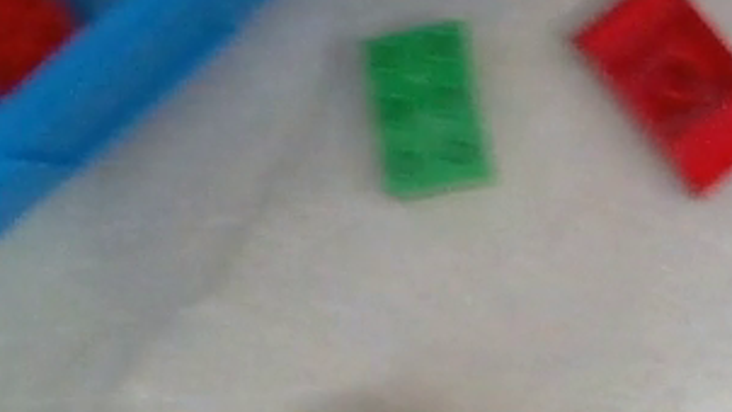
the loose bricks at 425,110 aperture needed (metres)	0.03
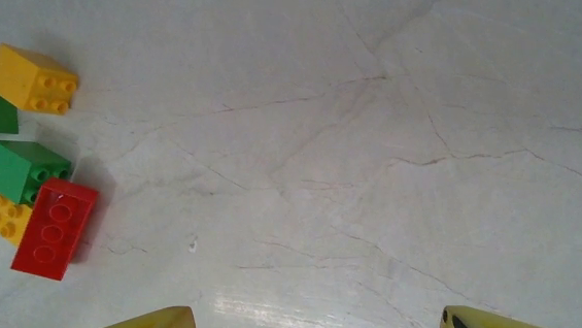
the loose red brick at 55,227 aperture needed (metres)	0.03
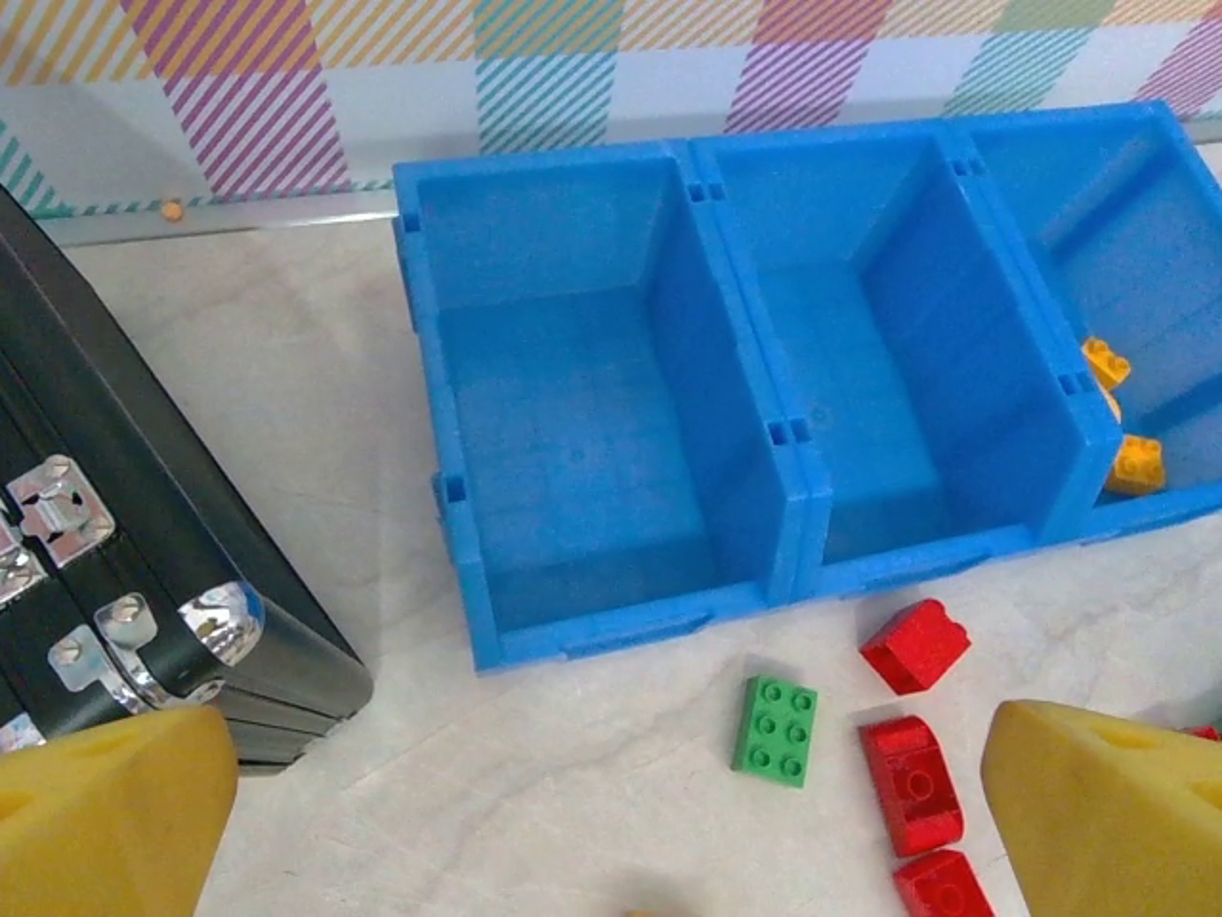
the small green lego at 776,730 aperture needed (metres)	0.04
